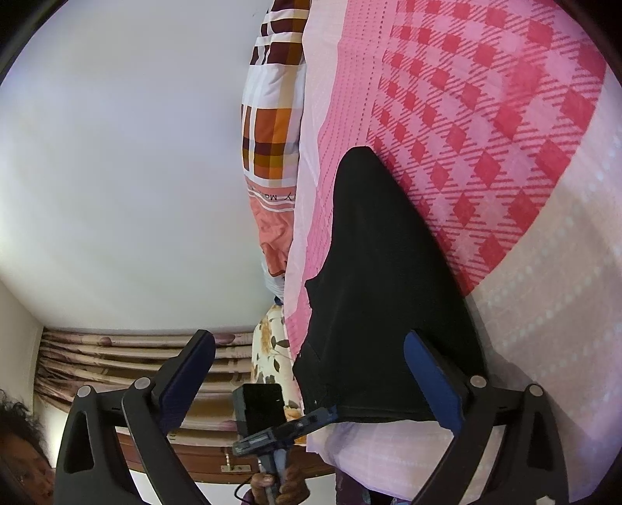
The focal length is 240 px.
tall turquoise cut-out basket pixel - No tall turquoise cut-out basket in this image
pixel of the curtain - [128, 361]
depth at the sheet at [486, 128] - 73 mm
